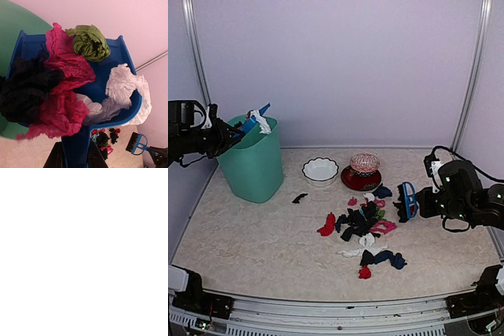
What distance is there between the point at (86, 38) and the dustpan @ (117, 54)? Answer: 4.9 cm
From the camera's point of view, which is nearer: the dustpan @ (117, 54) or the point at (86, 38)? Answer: The point at (86, 38)
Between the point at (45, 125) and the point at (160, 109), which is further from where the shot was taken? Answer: The point at (160, 109)
